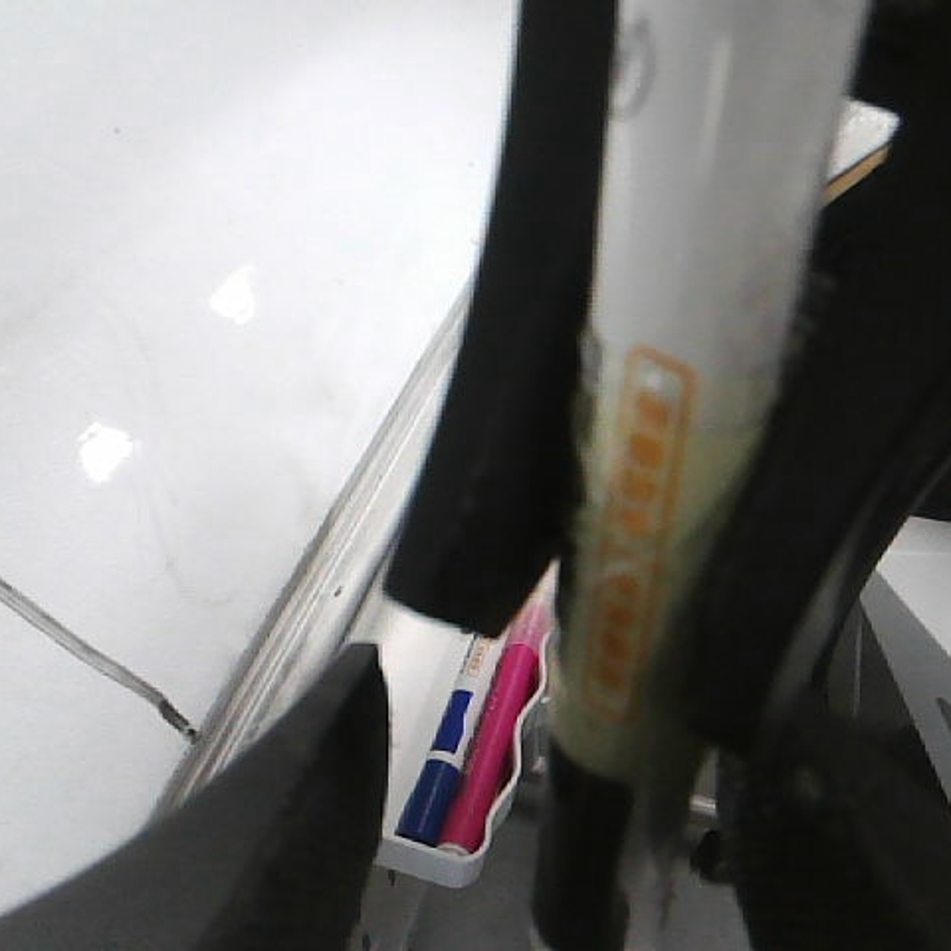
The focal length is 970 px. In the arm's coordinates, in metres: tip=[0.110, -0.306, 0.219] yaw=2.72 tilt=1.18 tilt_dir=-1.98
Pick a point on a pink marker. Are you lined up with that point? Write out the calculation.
Pink marker: pixel (518, 664)
Spot straight below the gripper: (558, 713)
Offset right in the image: about -0.014 m
Offset up in the image: about 0.187 m
Image right, in the arm's axes = (cos(yaw), sin(yaw)) = (cos(2.72), sin(2.72)) = (-0.912, 0.409)
Image up, in the arm's axes = (-sin(yaw), cos(yaw)) = (-0.409, -0.912)
Move = offset right * image right + offset up * image up = -0.014 * (-0.912, 0.409) + 0.187 * (-0.409, -0.912) = (-0.064, -0.176) m
Target = tip + move = (0.110, -0.306) + (-0.064, -0.176) = (0.046, -0.482) m
Distance to move = sqrt((-0.064)^2 + (-0.176)^2) = 0.187 m
Lined up (within 0.02 m)? 0.187 >= 0.02, so no
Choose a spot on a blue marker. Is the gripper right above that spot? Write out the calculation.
Blue marker: pixel (434, 791)
Spot straight below the gripper: (558, 713)
Offset right in the image: about -0.043 m
Offset up in the image: about 0.125 m (as if seen from straight overhead; perspective puts the point's pixel below the landing spot)
Image right, in the arm's axes = (cos(yaw), sin(yaw)) = (cos(2.72), sin(2.72)) = (-0.912, 0.409)
Image up, in the arm's axes = (-sin(yaw), cos(yaw)) = (-0.409, -0.912)
Move = offset right * image right + offset up * image up = -0.043 * (-0.912, 0.409) + 0.125 * (-0.409, -0.912) = (-0.012, -0.132) m
Target = tip + move = (0.110, -0.306) + (-0.012, -0.132) = (0.098, -0.438) m
Distance to move = sqrt((-0.012)^2 + (-0.132)^2) = 0.133 m
Lined up (within 0.02 m)? 0.133 >= 0.02, so no
